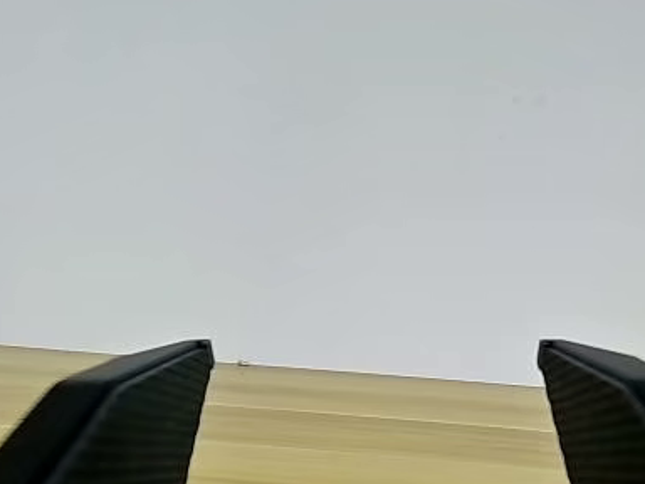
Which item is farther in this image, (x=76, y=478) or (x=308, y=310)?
(x=308, y=310)

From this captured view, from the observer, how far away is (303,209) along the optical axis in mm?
665

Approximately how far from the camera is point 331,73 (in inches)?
25.67

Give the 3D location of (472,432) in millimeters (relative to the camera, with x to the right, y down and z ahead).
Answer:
(146, 185, 467)

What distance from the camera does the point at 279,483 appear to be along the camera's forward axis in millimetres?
355

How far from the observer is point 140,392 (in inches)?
2.98

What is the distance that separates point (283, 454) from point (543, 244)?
0.405 metres

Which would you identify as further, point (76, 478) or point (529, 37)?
point (529, 37)

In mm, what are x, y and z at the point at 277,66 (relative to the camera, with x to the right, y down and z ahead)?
(-52, -211, 664)

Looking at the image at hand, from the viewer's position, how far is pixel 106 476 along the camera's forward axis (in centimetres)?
6.7

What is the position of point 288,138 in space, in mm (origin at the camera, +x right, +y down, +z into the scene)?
(-41, -126, 663)

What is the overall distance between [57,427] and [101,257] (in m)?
0.709

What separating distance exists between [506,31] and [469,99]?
8.6cm

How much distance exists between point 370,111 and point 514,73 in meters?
0.177

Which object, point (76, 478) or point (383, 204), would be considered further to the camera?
point (383, 204)

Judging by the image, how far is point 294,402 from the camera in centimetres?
56.6

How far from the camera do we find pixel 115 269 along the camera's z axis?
28.44 inches

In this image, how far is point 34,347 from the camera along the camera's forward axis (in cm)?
76.4

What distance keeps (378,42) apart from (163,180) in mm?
320

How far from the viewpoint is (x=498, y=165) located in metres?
0.615

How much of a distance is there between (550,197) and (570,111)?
0.330ft
